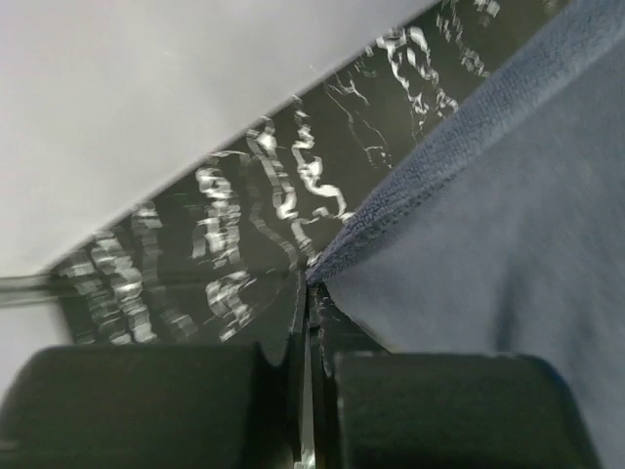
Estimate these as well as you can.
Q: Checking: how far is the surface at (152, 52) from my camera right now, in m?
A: 0.264 m.
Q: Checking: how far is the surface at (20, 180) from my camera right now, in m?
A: 0.318 m.
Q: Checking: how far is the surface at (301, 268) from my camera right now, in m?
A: 0.380 m.
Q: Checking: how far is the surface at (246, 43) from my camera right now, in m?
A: 0.299 m.
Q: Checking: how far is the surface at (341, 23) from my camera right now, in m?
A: 0.328 m.
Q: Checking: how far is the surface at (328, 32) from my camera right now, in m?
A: 0.331 m.
